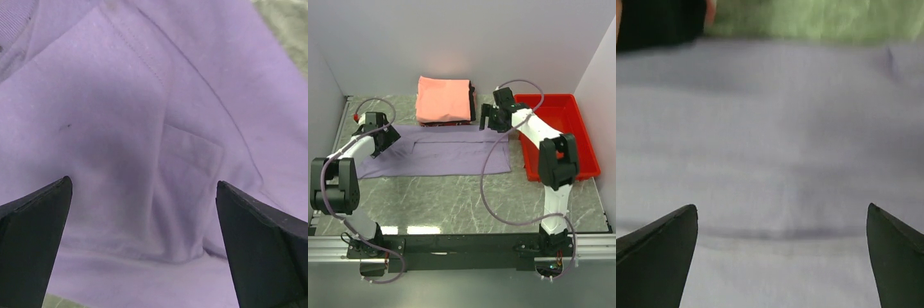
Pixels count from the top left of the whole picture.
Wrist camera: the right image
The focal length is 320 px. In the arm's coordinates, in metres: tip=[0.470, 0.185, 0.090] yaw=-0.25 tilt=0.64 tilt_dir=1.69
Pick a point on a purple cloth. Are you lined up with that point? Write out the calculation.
Purple cloth: pixel (794, 126)
Spot straight below the gripper: (814, 169)
Offset right in the image ≈ -0.013 m
Offset up in the image ≈ 0.030 m
Image right, in the arm's axes = (cos(yaw), sin(yaw)) = (cos(-0.25), sin(-0.25)) = (0.969, -0.247)
Image up, in the arm's axes = (-sin(yaw), cos(yaw)) = (0.247, 0.969)
Move = offset right · image right + offset up · image up = -0.013 · (0.969, -0.247) + 0.030 · (0.247, 0.969) = (-0.005, 0.032) m
Target = tip + move = (0.470, 0.185) + (-0.005, 0.032) = (0.465, 0.217) m
Distance to move = √((-0.005)² + 0.032²) = 0.032 m
Lined up (within 0.02 m)? 0.032 ≥ 0.02, so no
